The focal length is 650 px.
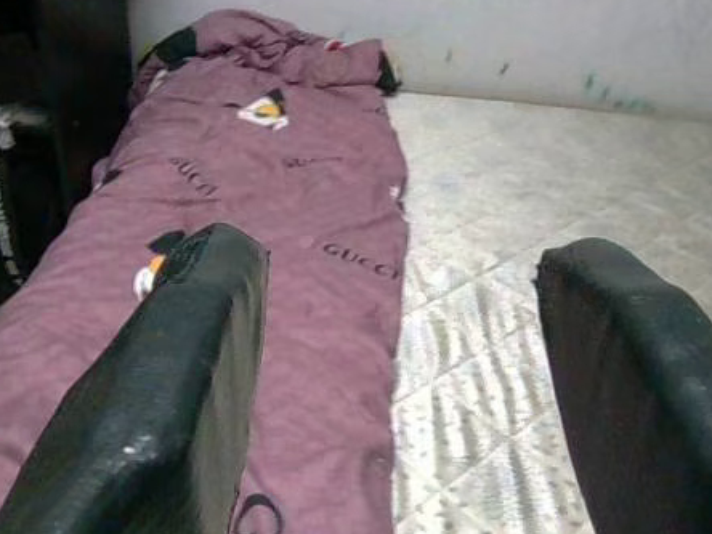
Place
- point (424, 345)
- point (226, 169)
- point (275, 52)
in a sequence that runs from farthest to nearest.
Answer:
1. point (275, 52)
2. point (226, 169)
3. point (424, 345)

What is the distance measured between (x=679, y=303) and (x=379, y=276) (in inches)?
28.22

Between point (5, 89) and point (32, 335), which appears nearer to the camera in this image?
point (32, 335)

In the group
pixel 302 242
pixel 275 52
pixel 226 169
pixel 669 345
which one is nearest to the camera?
pixel 669 345

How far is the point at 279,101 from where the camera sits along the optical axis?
112.8cm

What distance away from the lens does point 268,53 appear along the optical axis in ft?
4.12

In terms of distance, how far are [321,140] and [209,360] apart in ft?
3.30

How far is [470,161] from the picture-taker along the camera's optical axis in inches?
44.03

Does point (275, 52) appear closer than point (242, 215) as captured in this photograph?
No

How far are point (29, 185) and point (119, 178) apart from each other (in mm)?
363

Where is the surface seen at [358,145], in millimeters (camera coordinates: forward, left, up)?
(1050, -3, 199)

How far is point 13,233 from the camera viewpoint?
1190 mm

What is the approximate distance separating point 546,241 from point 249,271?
0.88 metres

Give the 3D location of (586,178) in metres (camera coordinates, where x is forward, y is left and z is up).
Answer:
(1.098, -0.387, 0.150)

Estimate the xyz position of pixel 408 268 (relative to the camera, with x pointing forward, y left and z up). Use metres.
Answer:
(0.838, -0.066, -0.001)

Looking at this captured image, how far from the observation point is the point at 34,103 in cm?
107.5

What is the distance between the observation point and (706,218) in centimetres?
102.0

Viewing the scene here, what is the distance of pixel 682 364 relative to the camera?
0.215 ft

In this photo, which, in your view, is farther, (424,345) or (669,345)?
(424,345)

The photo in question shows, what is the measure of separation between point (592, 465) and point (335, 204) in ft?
2.73

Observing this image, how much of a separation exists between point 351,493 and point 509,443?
0.18 meters

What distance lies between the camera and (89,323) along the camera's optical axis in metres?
0.68

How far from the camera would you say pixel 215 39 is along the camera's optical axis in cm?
125.9
